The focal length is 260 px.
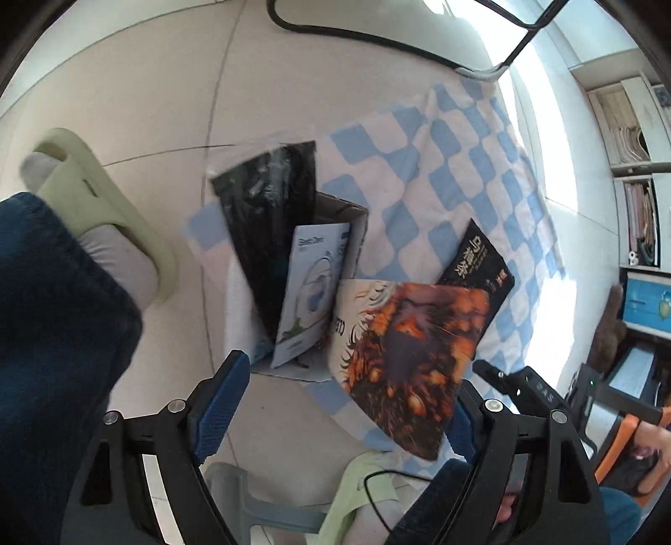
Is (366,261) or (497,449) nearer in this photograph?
(497,449)

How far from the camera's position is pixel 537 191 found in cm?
34.7

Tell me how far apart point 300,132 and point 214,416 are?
0.222 metres

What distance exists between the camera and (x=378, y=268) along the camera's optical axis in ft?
0.816

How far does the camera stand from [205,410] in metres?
0.068

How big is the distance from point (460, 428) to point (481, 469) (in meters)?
0.029

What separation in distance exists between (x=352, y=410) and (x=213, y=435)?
233mm

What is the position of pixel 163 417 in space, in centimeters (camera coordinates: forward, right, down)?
(6.1, -5.4, 4.4)

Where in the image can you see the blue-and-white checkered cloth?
(440, 159)

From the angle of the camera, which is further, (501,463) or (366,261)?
(366,261)

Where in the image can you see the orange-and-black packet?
[411, 352]

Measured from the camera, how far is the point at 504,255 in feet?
1.070

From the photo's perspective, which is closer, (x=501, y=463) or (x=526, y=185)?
(x=501, y=463)

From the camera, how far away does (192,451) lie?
2.08 inches

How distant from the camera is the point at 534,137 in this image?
334 mm

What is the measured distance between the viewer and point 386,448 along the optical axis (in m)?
0.299

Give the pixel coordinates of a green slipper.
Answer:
(109,209)

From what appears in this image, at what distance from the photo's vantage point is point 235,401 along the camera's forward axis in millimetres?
90

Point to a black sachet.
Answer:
[273,218]

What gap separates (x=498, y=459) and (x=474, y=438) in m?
0.015

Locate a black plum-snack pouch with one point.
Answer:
(478, 260)

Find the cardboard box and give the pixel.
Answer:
[335,218]

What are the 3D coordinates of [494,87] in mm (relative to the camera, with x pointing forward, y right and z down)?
(281, 273, -327)
